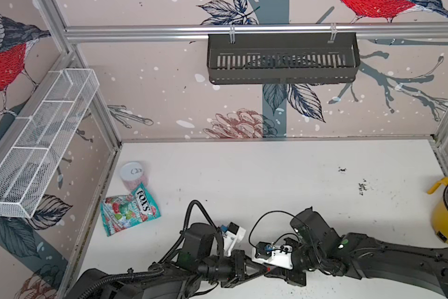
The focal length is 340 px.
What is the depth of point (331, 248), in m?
0.697
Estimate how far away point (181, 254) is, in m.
0.729
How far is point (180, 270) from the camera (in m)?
0.690
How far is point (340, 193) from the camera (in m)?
1.088
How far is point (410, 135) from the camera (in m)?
1.292
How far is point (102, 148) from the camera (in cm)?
121.1
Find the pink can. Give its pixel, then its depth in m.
(132, 174), 1.071 m
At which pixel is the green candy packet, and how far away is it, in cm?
(118, 212), 99.4 cm
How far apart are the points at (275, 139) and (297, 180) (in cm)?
22.3
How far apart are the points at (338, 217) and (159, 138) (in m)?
0.706
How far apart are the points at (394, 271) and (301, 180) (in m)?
0.587
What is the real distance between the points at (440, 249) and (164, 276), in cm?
46.2
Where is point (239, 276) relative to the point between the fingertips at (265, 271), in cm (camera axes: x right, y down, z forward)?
-5.8, -1.3, -8.7
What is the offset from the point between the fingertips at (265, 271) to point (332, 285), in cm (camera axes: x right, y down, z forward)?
17.6, 5.2, 5.0
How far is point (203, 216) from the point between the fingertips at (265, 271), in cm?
20.5
